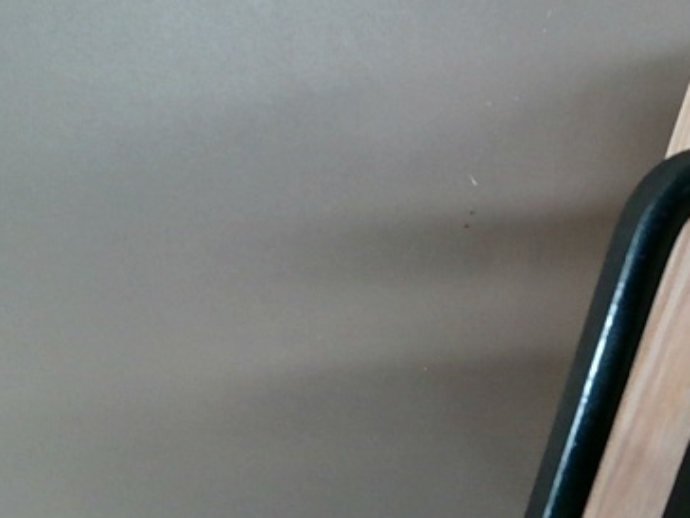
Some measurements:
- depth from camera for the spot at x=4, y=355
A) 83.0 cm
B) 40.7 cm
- B
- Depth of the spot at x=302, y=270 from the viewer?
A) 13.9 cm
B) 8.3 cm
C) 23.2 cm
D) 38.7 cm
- D
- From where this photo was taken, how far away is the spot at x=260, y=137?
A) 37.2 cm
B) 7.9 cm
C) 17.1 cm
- A
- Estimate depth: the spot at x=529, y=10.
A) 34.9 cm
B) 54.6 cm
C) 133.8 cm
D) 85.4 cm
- A
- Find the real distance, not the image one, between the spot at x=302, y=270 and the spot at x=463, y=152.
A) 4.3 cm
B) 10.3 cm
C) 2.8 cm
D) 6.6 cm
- B
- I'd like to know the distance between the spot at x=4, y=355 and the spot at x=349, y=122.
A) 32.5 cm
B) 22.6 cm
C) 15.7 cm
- B
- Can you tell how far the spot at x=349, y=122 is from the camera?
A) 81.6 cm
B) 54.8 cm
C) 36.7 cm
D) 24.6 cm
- C
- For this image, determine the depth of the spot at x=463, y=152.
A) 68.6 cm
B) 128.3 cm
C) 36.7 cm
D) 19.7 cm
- C
